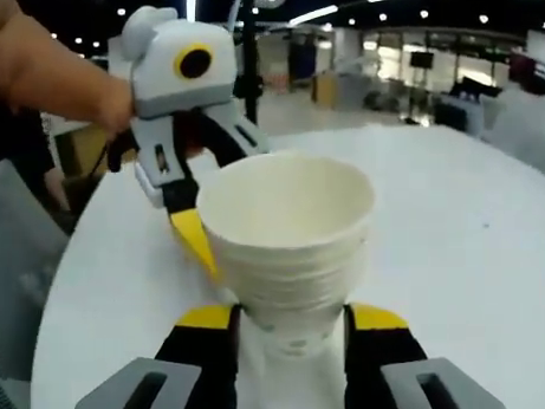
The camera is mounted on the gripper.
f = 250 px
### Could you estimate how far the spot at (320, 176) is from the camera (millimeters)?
108 mm, roughly.

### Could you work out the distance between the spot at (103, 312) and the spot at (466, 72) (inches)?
They're about 227.7 in apart.

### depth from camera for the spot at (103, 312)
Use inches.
Estimated at 7.4 in.

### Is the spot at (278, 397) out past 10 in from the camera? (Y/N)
N

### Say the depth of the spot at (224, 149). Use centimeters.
About 18.8 cm from the camera.

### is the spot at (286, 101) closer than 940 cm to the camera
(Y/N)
Y

